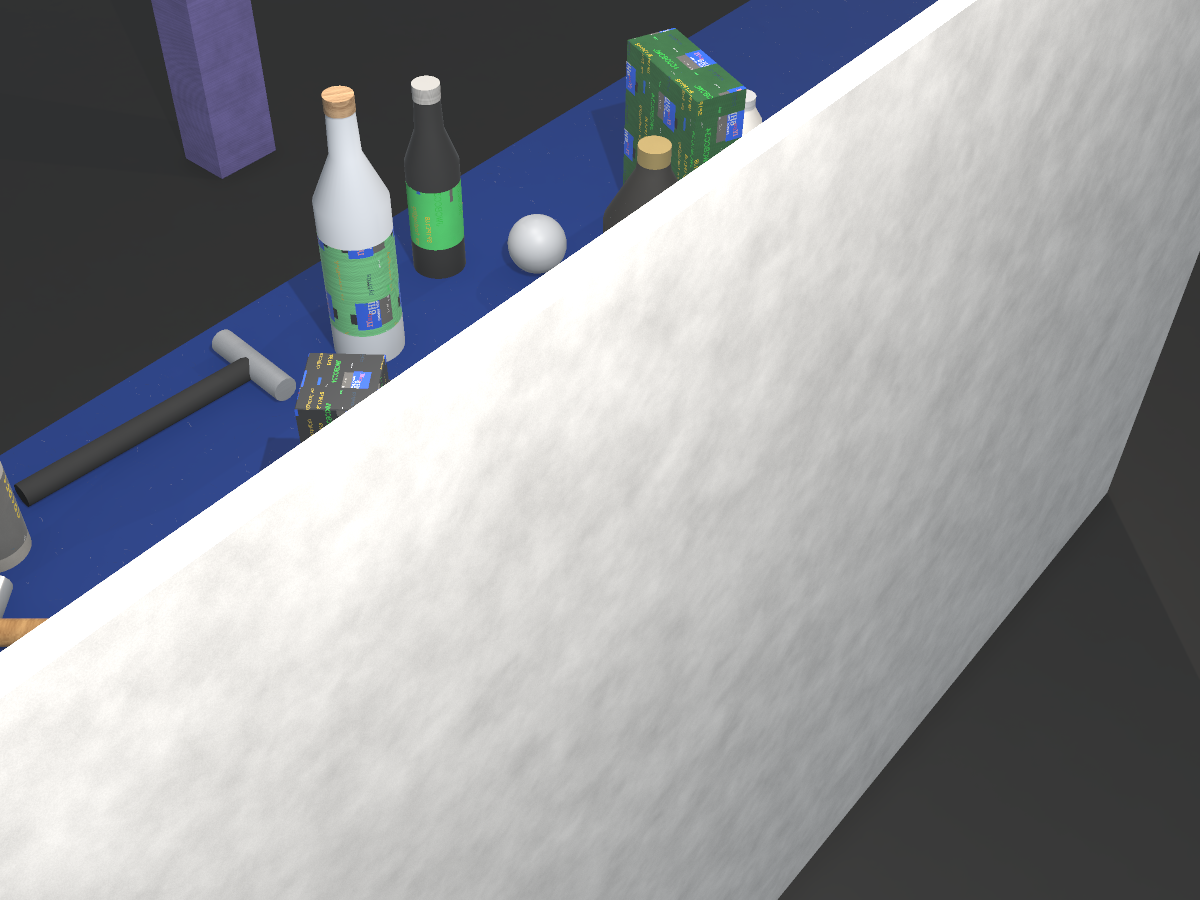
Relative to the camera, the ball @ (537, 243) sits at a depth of 1.57 m.
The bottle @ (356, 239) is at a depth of 1.38 m.
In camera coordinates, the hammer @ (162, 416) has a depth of 1.41 m.
